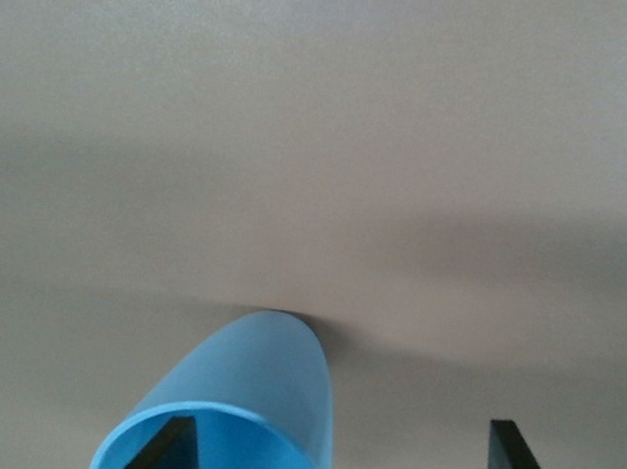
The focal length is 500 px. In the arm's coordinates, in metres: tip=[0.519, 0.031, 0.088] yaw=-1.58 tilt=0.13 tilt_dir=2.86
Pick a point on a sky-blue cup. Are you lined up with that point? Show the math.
Sky-blue cup: at (253, 383)
Spot straight below the gripper: (363, 326)
Gap right in the picture ≈ -0.031 m
Gap up in the picture ≈ 0.016 m, after correcting for the viewing angle (in raw pixels, the point is below the landing spot)
Picture right, in the arm's axes = (cos(yaw), sin(yaw)) = (cos(-1.58), sin(-1.58)) = (-0.009, -1.000)
Picture up, in the arm's axes = (-sin(yaw), cos(yaw)) = (1.000, -0.009)
Move = gap right * picture right + gap up * picture up = -0.031 * (-0.009, -1.000) + 0.016 * (1.000, -0.009) = (0.016, 0.031) m
Target = tip + move = (0.519, 0.031) + (0.016, 0.031) = (0.535, 0.062) m
Distance to move = sqrt(0.016^2 + 0.031^2) = 0.035 m
Lined up (within 0.02 m)? 0.035 >= 0.02, so no
